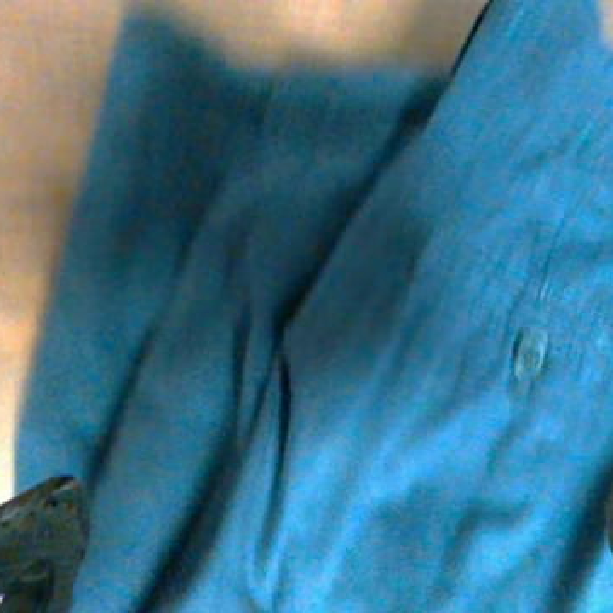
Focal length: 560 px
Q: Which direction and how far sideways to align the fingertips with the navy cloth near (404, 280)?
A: 2.2 cm right
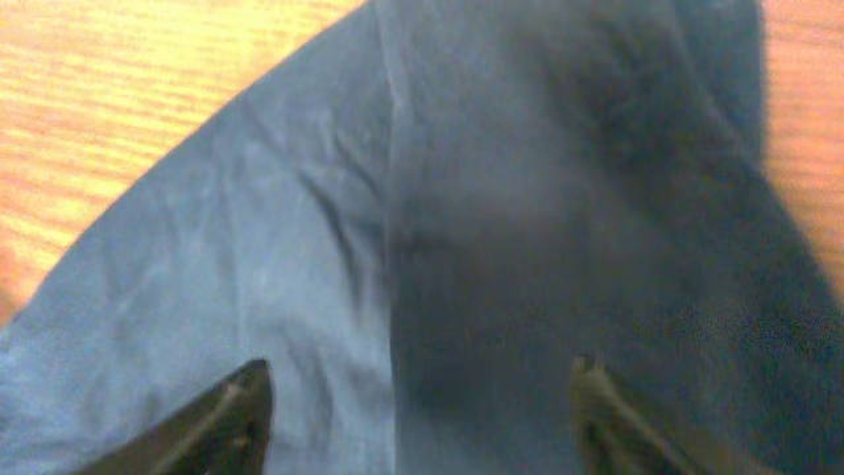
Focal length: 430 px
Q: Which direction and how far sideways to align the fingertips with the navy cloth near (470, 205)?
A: 2.2 cm right
